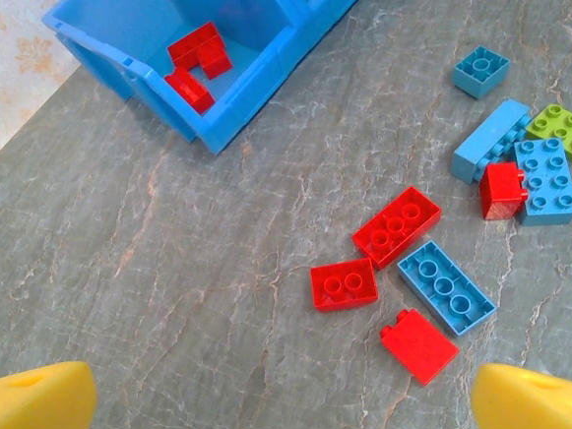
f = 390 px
<question>Filling the blank in 'the yellow-green lego at (555, 122) is to the ___ of the red lego at (417, 344)', which word makes it false, right or left?</question>
<answer>Left</answer>
<question>Nudging the yellow-green lego at (555, 122) so it sits nearer the image's vertical centre line means moving it which way, left or right?</question>
<answer>Left</answer>
<question>Taking image rows numbered from the bottom, is the row of the red lego at (417, 344) minus the row of the yellow-green lego at (555, 122) negative or positive?</question>
<answer>Negative</answer>
